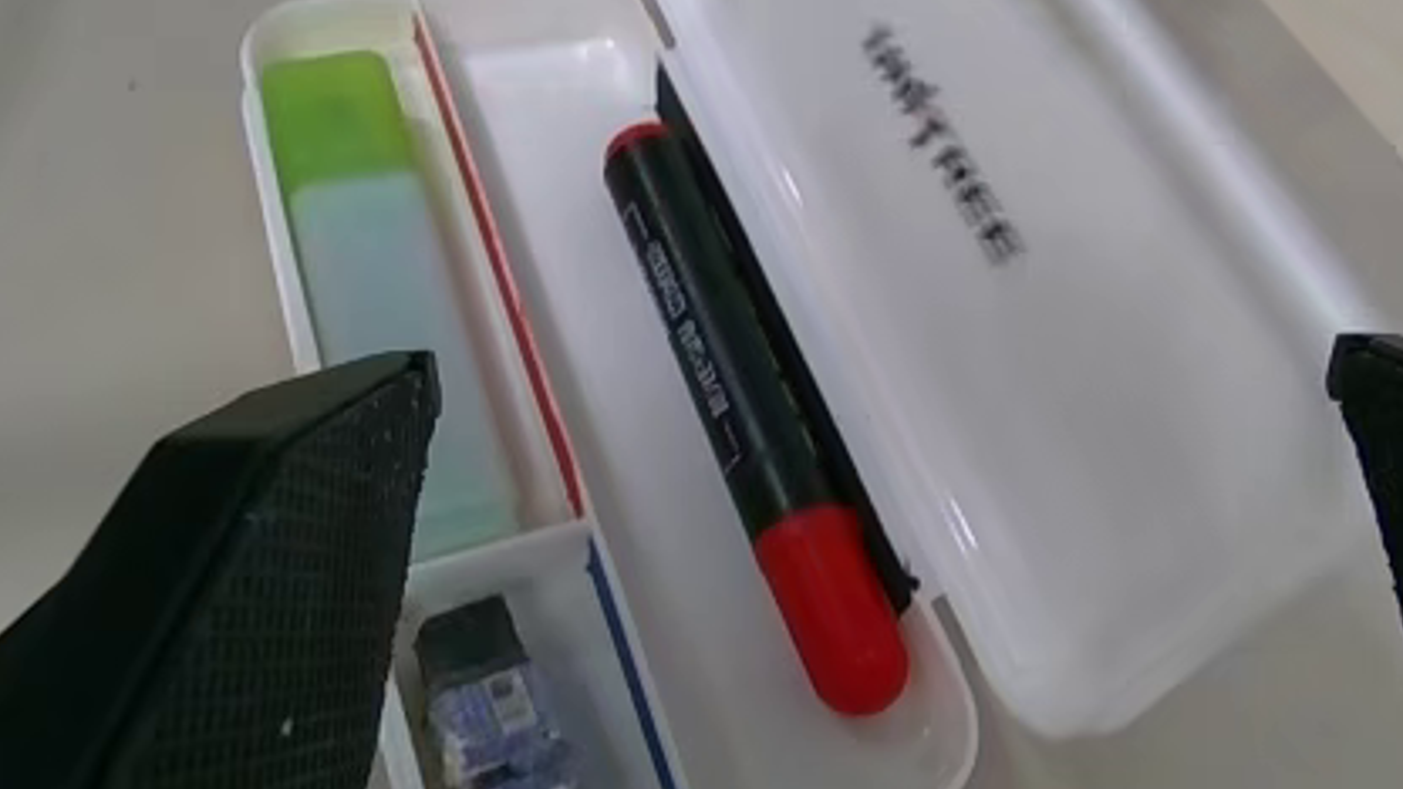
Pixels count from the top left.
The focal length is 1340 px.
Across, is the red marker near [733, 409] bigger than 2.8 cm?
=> no
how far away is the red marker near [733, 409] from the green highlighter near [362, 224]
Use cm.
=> 9 cm
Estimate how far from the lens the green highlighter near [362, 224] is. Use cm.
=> 27 cm
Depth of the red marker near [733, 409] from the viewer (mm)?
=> 234 mm
